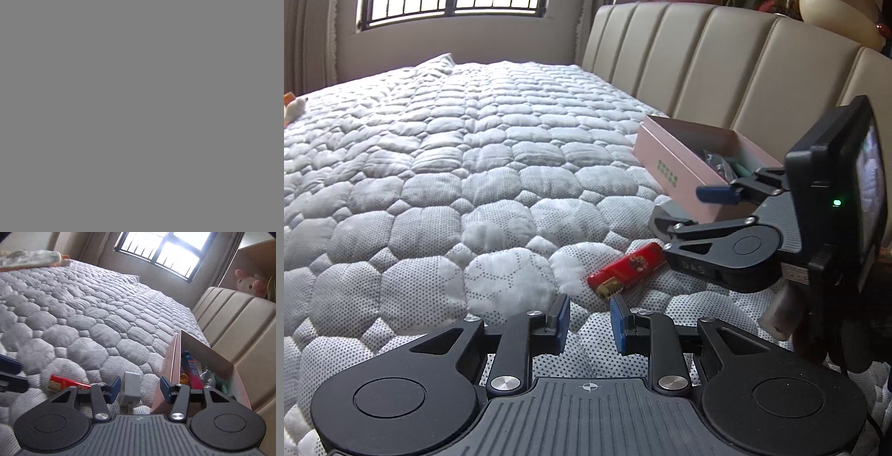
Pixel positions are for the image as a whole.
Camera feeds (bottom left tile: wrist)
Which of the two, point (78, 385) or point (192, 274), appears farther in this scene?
point (192, 274)

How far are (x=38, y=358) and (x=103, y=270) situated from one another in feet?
3.875

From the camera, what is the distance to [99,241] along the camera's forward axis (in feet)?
5.034

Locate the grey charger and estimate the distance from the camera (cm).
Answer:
(130, 388), 16.1 cm

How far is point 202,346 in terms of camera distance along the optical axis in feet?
0.986

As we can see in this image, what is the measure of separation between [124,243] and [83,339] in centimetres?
228.5

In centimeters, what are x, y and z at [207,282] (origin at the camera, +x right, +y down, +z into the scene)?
(106.8, -103.7, 165.8)

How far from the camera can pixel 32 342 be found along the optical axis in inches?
6.61

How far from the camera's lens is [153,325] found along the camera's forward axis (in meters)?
0.438

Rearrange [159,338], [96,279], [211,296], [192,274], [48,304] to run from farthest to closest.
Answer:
[192,274]
[211,296]
[96,279]
[159,338]
[48,304]

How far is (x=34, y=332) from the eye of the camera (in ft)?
0.604

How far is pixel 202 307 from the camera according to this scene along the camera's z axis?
0.881 m

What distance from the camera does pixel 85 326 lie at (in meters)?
0.266

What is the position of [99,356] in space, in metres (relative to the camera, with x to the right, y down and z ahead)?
(-0.071, 0.015, 0.220)

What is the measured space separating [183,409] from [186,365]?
19.5 centimetres

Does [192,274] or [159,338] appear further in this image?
[192,274]

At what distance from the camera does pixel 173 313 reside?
69.5 cm

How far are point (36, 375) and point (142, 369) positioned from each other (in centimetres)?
18.5
